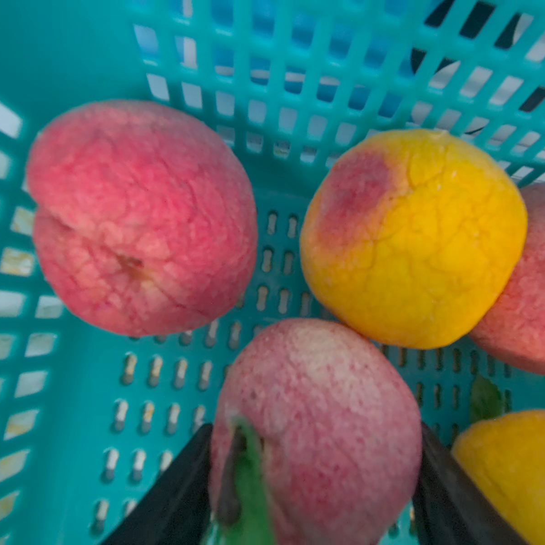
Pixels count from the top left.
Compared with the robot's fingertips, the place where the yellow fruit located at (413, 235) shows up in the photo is higher.
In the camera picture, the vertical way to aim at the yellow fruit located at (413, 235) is up.
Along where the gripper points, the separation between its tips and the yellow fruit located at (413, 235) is 12 mm.
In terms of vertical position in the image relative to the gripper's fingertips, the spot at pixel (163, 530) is further down.
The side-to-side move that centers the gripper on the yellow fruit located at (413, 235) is 28 mm to the right.
